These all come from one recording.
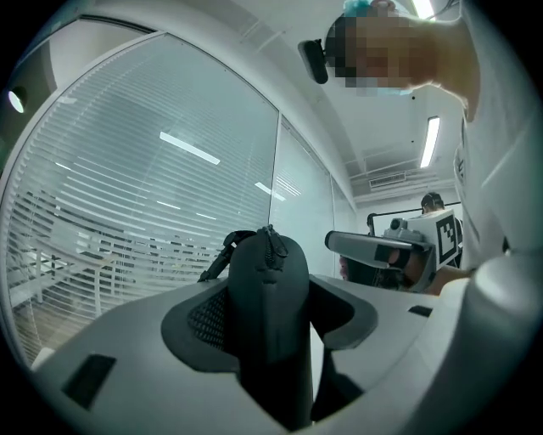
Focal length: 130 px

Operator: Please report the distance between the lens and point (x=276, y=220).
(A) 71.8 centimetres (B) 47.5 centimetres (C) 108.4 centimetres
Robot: A
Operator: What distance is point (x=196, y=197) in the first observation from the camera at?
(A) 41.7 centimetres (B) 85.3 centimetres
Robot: A
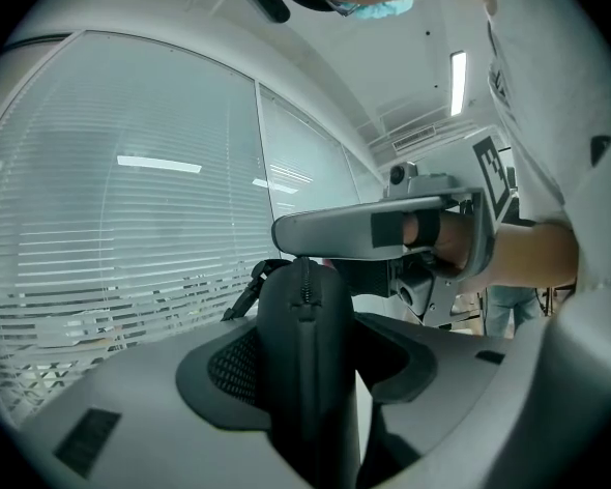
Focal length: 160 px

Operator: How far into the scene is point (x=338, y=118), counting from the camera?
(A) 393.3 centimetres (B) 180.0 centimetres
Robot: B
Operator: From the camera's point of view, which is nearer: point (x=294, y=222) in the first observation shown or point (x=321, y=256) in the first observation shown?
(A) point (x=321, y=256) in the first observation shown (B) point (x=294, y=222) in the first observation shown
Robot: B
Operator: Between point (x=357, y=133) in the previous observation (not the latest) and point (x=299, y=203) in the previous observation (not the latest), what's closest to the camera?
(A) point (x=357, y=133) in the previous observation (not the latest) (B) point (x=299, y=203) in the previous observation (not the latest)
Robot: B
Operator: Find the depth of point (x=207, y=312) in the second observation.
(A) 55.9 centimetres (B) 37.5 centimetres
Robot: B
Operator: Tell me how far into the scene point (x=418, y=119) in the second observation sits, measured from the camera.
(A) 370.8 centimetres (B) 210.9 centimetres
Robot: B
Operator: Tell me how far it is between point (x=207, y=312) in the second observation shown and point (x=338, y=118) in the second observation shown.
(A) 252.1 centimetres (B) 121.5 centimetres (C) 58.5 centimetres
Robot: A
